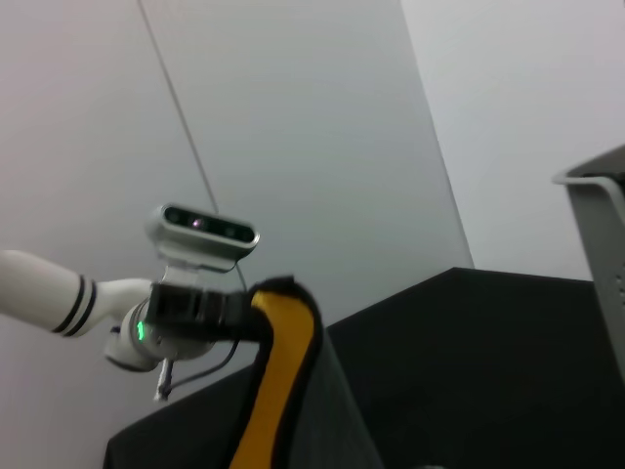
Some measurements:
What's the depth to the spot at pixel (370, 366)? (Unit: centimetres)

77.2 centimetres

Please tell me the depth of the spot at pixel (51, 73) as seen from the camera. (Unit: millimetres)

765 millimetres

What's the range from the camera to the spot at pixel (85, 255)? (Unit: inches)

31.9 inches

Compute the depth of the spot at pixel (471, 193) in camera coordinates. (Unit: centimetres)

100.0 centimetres

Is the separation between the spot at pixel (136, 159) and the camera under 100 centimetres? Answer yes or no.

yes

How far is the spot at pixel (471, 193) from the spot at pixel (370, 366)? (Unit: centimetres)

38.2 centimetres

